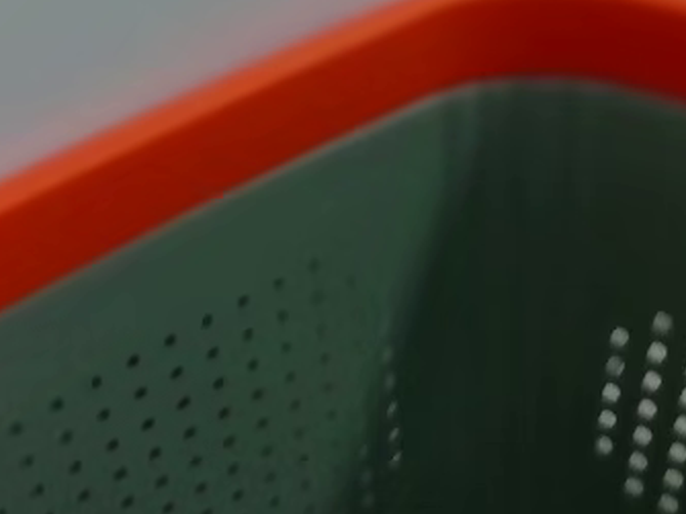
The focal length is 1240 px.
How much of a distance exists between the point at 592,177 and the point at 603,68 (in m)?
0.027

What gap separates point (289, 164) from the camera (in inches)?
10.84

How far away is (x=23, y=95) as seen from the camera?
23.7 centimetres

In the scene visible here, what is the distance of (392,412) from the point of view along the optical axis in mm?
341

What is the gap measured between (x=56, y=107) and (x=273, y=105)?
4.7 cm

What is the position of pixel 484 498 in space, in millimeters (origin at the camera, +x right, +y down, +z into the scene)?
(42, 72, 376)

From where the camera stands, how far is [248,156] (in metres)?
0.266

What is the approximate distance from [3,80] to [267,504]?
0.144 meters

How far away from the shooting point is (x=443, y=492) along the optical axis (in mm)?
370

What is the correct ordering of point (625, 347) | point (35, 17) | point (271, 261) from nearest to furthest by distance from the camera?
1. point (35, 17)
2. point (271, 261)
3. point (625, 347)

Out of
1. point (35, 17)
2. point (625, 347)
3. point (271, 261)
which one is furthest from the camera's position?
point (625, 347)

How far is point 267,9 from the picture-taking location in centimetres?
27.1

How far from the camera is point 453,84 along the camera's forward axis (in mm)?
296

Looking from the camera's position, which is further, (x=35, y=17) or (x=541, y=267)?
(x=541, y=267)

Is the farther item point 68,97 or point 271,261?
point 271,261

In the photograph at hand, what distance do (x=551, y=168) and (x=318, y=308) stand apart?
6.5 centimetres

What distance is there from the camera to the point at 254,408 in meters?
0.305

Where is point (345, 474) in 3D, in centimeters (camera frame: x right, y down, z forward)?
(0.1, 6.0, 34.2)

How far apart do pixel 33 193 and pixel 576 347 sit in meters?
0.161

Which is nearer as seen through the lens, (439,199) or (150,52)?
(150,52)

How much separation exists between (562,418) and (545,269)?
5.2 centimetres

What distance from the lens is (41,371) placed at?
0.255 m

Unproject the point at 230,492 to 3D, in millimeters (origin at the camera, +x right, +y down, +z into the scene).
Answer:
(-28, 60, 314)
